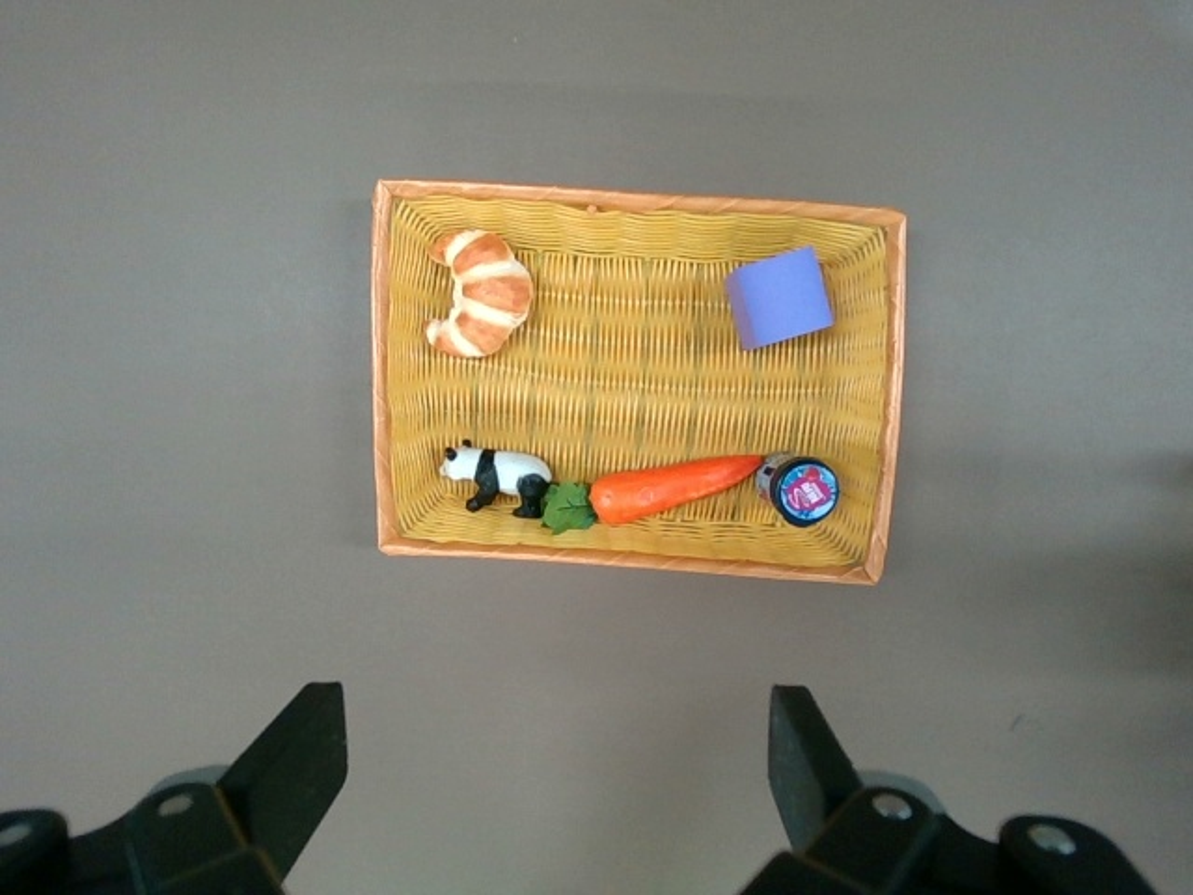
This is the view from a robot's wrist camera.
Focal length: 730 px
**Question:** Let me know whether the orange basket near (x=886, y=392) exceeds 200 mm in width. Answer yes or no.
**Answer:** Yes

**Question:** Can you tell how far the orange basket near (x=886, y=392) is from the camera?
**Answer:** Close to 54.3 cm.

